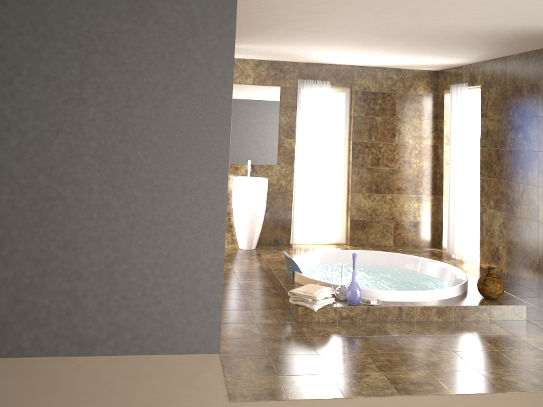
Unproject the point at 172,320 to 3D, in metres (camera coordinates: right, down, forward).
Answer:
(-0.67, 0.76, 4.24)

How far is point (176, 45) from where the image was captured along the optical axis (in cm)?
401

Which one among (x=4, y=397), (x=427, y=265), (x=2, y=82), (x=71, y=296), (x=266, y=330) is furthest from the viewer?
(x=427, y=265)

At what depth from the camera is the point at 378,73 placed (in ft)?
26.9

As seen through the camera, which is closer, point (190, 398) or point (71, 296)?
point (190, 398)

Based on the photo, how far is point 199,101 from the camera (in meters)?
4.08

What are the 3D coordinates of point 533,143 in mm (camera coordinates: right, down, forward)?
(2754, -625, 6199)

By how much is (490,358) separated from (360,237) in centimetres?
403

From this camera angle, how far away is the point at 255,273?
6.60 m

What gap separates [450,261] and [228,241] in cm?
285

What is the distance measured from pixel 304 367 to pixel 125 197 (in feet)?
5.31

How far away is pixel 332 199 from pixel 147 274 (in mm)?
7088

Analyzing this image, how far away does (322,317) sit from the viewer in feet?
16.6

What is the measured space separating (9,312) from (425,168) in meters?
5.99

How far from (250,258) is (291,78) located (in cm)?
249

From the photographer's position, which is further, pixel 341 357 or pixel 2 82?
pixel 341 357

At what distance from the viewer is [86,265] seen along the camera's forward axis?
13.5 feet

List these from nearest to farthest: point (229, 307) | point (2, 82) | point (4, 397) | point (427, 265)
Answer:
1. point (4, 397)
2. point (2, 82)
3. point (229, 307)
4. point (427, 265)

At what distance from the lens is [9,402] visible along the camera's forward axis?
350 cm

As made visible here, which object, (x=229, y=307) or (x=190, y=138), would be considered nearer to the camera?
(x=190, y=138)

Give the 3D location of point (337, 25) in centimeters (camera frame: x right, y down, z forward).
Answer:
(60, -159, 513)

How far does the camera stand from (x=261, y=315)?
17.0 feet

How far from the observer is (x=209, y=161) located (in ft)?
13.6
